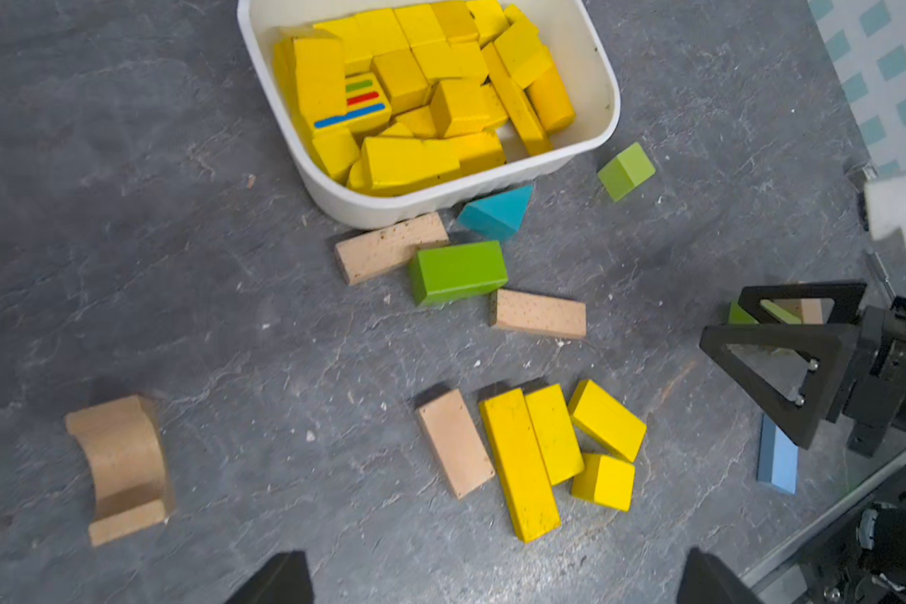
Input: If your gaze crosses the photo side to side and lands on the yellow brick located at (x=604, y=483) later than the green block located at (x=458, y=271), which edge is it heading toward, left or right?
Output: right
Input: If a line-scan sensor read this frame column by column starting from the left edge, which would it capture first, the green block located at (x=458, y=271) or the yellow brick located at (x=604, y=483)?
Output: the green block
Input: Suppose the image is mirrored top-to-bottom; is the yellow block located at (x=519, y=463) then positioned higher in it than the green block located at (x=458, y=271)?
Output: yes
